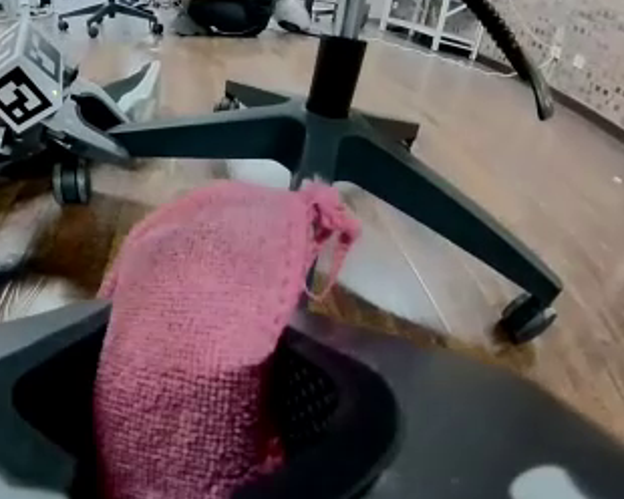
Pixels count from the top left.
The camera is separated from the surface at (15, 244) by 26.4 cm.
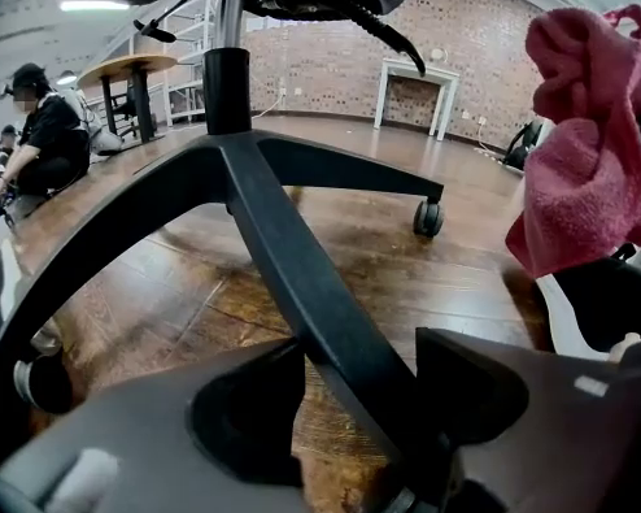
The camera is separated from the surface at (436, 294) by 23.9 cm.
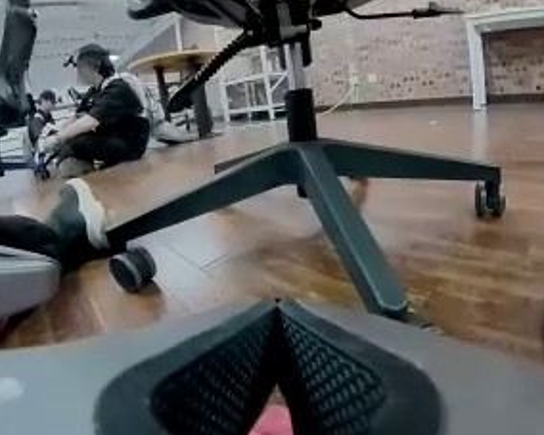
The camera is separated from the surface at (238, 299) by 38.8 cm.
